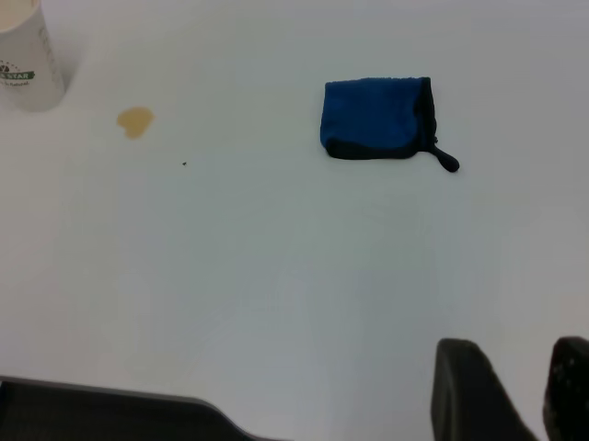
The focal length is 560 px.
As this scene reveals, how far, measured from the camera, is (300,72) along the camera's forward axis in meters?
0.676

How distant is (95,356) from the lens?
48.8cm

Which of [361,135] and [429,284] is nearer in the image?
[429,284]

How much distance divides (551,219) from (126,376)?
1.397 ft

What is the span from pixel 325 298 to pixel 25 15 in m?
0.410

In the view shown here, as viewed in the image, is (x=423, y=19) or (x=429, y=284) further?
(x=423, y=19)

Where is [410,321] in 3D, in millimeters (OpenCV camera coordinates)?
(108, 86, 500)

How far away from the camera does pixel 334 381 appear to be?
47.2cm

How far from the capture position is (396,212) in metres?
0.563

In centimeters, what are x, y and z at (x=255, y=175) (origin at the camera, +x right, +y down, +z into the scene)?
(-3.6, -5.3, 59.2)

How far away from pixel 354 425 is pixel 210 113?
0.374m

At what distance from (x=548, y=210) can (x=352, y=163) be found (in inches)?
7.85

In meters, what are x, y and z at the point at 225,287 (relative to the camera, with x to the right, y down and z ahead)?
(-0.059, 0.058, 0.522)

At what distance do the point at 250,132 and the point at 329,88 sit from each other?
10.8 centimetres

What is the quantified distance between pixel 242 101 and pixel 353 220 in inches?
8.09

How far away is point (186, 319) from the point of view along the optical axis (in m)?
0.505

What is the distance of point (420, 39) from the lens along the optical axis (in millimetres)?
704

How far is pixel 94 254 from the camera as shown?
21.40 inches

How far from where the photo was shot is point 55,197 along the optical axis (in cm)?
58.0

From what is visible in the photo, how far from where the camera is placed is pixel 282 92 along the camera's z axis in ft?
2.158

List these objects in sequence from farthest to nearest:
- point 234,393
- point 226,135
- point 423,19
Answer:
point 423,19 > point 226,135 > point 234,393

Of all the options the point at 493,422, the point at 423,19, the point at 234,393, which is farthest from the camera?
the point at 423,19

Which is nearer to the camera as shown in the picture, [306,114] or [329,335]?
[329,335]
